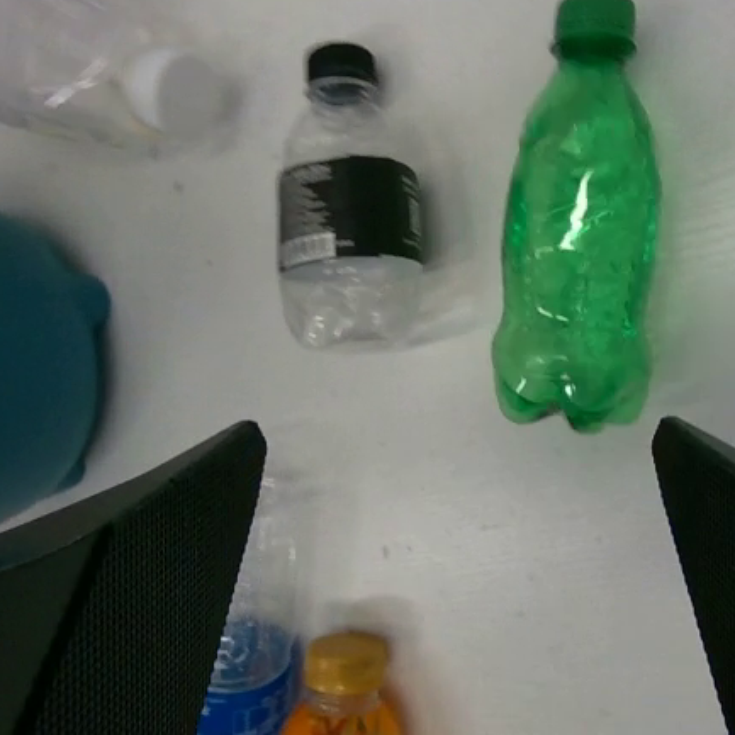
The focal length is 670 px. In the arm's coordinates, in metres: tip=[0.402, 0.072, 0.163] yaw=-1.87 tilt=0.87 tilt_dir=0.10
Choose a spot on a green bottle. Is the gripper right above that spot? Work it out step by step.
Green bottle: pixel (576, 286)
Spot straight below the gripper: (578, 363)
Offset right in the picture ≈ -0.001 m
Offset up in the picture ≈ 0.027 m
Picture right, in the arm's axes = (cos(yaw), sin(yaw)) = (cos(-1.87), sin(-1.87)) = (-0.295, -0.956)
Picture up, in the arm's axes = (-sin(yaw), cos(yaw)) = (0.956, -0.295)
Move = offset right × picture right + offset up × picture up = -0.001 × (-0.295, -0.956) + 0.027 × (0.956, -0.295) = (0.026, -0.007) m
Goal = tip + move = (0.402, 0.072) + (0.026, -0.007) = (0.428, 0.065) m
Distance to move = √(0.026² + (-0.007)²) = 0.027 m
Lined up (within 0.02 m)? 0.027 ≥ 0.02, so no
